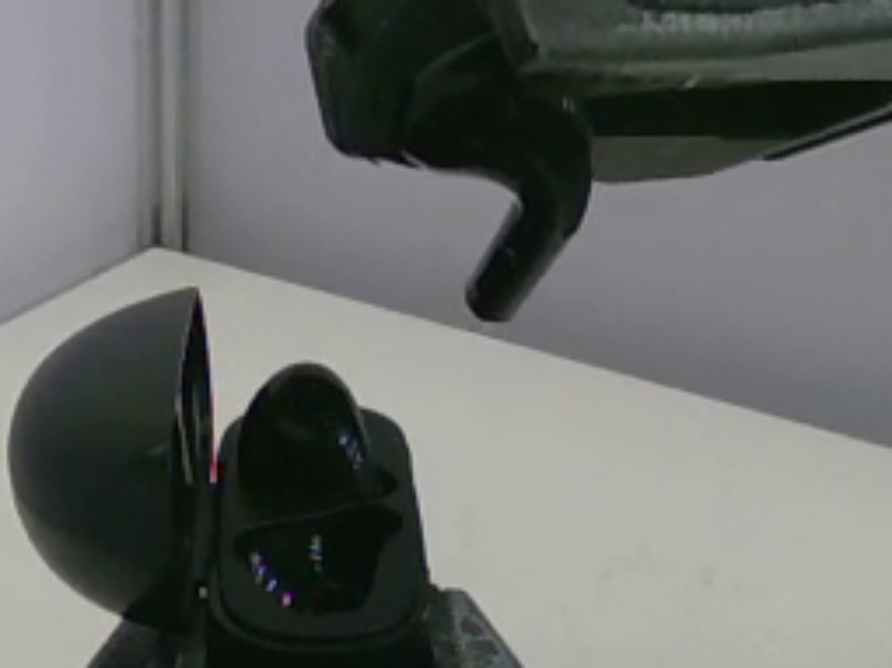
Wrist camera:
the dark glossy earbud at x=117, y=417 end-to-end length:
29 millimeters
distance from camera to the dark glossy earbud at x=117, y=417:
124 millimeters
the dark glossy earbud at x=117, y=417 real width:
19 millimeters
